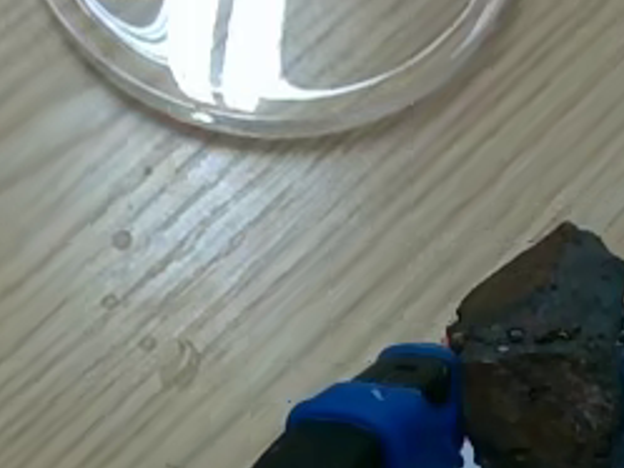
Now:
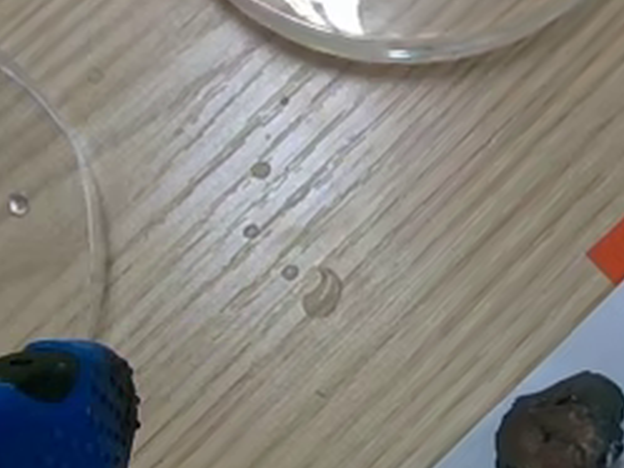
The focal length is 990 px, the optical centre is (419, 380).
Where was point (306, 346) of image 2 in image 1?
[161, 419]
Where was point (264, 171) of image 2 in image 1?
[125, 241]
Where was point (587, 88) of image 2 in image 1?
[449, 168]
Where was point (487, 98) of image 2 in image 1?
[350, 175]
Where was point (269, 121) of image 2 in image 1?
[132, 190]
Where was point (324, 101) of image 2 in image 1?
[188, 172]
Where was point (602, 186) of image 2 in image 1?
[460, 265]
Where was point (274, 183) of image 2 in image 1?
[135, 254]
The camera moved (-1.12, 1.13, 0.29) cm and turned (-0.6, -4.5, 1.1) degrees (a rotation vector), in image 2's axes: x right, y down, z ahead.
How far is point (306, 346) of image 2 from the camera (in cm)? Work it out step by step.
Same point in image 1: (161, 419)
Lens distortion: small
Corrected for the turn = (161, 419) rotated by (0.6, 4.5, -1.1) degrees = (243, 412)
Disparity in y = 412 - 346 = 66 px
Pixels from centre = 412 - 380 = 32 px
Depth = (focal length * move down - pixels from centre * move ahead) / disparity = (990 * 1.13 - 32 * 0.29) / 66 = (1118.7 - 9.28) / 66 = 1109.42 / 66 = 16.8 cm
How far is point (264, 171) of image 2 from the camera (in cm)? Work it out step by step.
Same point in image 1: (125, 241)
Lens distortion: small
Corrected for the turn = (125, 241) rotated by (0.6, 4.5, -1.1) degrees = (205, 238)
Disparity in y = 238 - 171 = 67 px
Pixels from centre = 238 - 380 = -142 px
Depth = (focal length * move down - pixels from centre * move ahead) / disparity = (990 * 1.13 - (-142) * 0.29) / 67 = (1118.7 - (-41.18)) / 67 = 1159.88 / 67 = 17.3 cm
